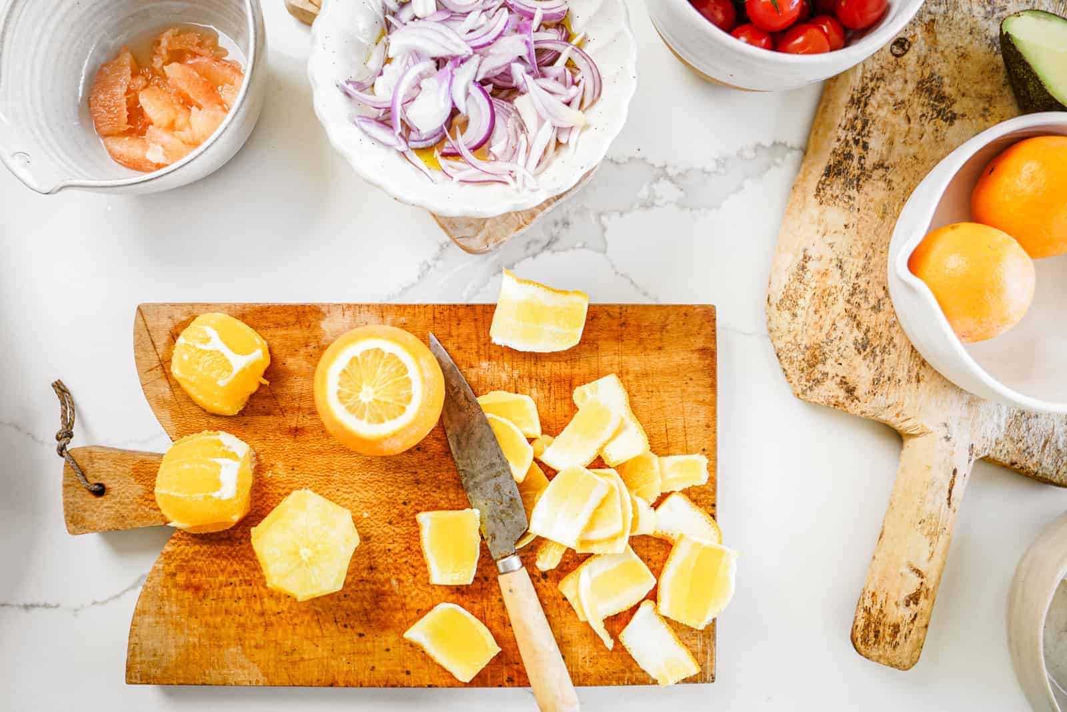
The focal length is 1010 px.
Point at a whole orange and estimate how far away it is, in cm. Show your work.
Location: (975, 277)
Opposite edges: (929, 234), (1020, 319)
Size in pixels = √((1020 − 929)² + (319 − 234)²) = 125 px
True size ≈ 7.4 cm
Distance = focal length × true size ÷ size in pixels = 1010 × 7.4 ÷ 125 = 59.8 cm
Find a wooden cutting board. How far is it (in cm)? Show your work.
Location: (383, 502)
Opposite edges: (74, 528), (714, 411)
Size in pixels = √((714 − 74)² + (528 − 411)²) = 651 px
True size ≈ 42.8 cm
Distance = focal length × true size ÷ size in pixels = 1010 × 42.8 ÷ 651 = 66.4 cm
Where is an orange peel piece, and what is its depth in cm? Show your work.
Location: (453, 640)
Opposite edges: (419, 619), (490, 660)
Size in pixels = √((490 − 419)² + (660 − 619)²) = 82 px
True size ≈ 5.3 cm
Distance = focal length × true size ÷ size in pixels = 1010 × 5.3 ÷ 82 = 65.3 cm
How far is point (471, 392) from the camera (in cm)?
64.8
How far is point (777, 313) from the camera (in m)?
0.68
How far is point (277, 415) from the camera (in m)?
0.67
